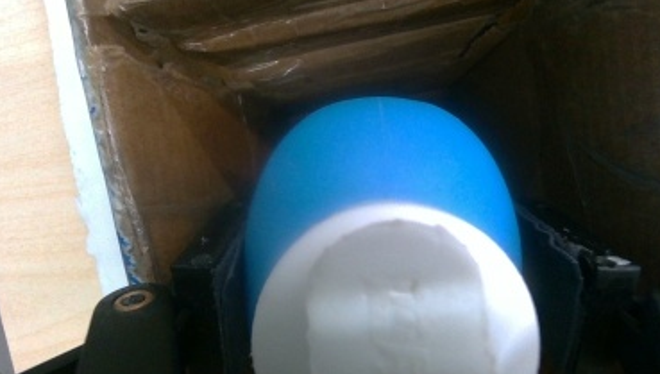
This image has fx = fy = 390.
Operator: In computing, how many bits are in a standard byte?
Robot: Eight bits.
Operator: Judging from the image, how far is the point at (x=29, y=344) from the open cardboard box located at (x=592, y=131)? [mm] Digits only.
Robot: 350
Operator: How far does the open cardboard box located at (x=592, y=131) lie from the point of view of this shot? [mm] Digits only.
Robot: 88
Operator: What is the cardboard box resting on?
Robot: The cardboard box appears to be on a light wooden surface.
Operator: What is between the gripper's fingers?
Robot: A rounded blue and white object.
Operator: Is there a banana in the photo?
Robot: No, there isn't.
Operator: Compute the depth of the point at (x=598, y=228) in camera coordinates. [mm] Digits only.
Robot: 77
